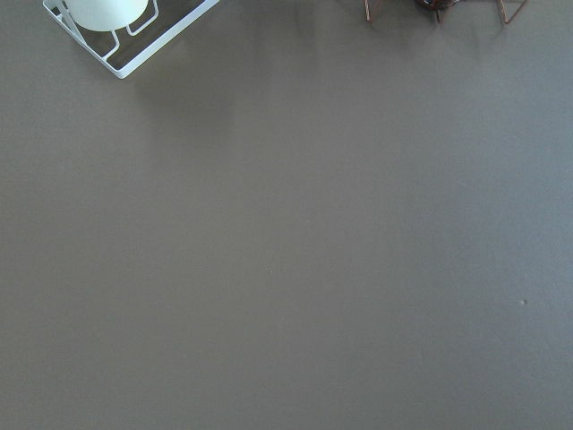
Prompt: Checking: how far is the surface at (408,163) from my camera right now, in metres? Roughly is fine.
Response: 0.47 metres

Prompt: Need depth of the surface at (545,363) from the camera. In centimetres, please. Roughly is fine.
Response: 42 centimetres

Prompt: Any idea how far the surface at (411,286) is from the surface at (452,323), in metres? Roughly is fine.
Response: 0.05 metres

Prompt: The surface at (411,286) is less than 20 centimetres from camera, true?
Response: No

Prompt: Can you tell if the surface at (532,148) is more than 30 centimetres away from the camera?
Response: Yes

